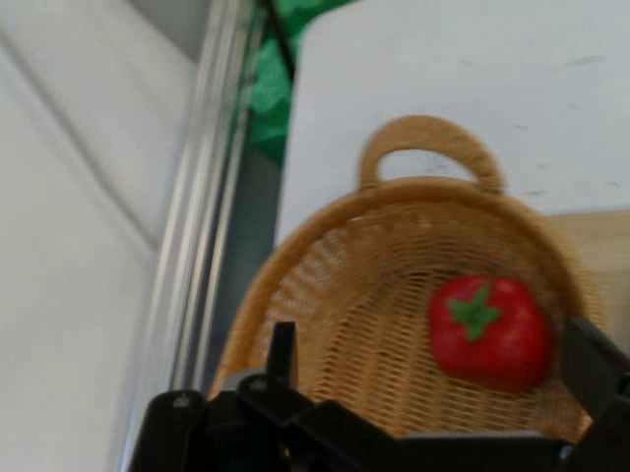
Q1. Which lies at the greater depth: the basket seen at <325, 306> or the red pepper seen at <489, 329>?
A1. basket

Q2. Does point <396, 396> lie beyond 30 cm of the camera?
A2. yes

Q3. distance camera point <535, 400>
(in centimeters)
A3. 39.8

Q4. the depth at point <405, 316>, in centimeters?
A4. 47.9

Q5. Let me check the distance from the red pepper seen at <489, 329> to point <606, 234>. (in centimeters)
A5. 12.5

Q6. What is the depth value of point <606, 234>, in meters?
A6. 0.426

